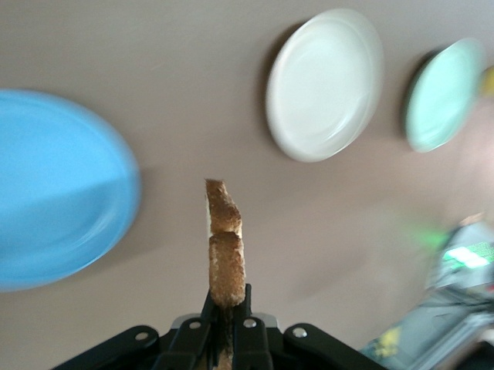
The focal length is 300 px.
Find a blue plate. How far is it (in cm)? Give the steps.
Pixel: (71, 185)
Edges: (69, 102), (69, 274)
Size in pixels = 274 - 102 = 172 px
Real size: about 19.2 cm
Depth = focal length * real size / size in pixels = 300 * 19.2 / 172 = 33.5 cm
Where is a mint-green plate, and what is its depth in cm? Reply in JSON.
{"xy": [444, 86], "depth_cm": 58.6}
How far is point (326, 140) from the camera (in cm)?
47.0
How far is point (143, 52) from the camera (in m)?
0.314
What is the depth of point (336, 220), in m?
0.578
